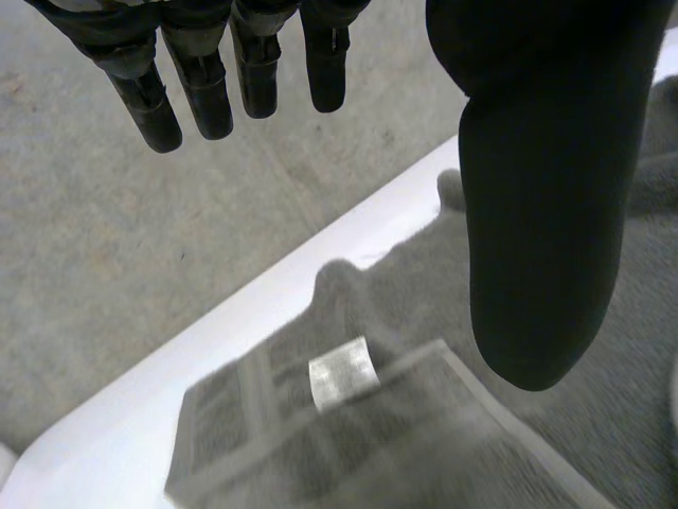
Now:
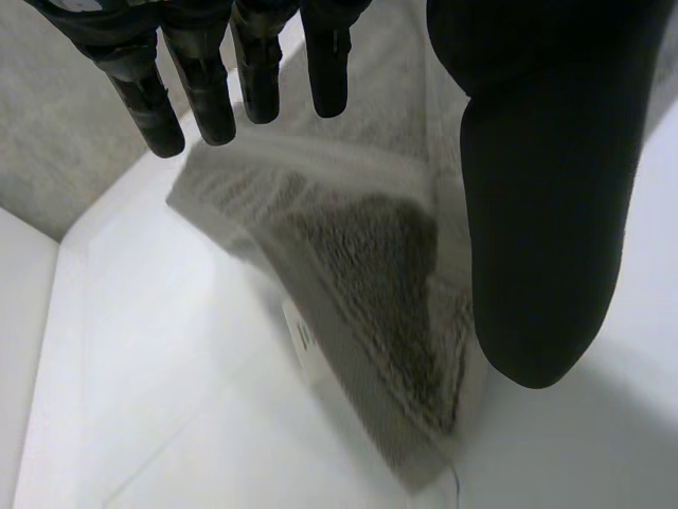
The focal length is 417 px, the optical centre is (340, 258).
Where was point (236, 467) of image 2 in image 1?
out of view
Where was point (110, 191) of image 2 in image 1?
[88, 404]
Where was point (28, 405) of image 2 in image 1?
out of view
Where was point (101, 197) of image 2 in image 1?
[77, 409]
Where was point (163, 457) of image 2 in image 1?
out of view
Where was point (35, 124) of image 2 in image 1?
[34, 338]
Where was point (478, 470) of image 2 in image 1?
out of view
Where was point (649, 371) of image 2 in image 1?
out of view
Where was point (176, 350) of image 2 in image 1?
out of view
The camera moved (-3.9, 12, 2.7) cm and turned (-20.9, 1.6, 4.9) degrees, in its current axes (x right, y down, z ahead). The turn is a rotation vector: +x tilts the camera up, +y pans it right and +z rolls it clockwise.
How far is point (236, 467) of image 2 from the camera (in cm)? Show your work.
Same point in image 1: out of view, so can't triangulate
Depth ≈ 19.7 cm
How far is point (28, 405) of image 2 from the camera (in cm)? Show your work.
Same point in image 1: out of view, so can't triangulate
Depth ≈ 35.9 cm
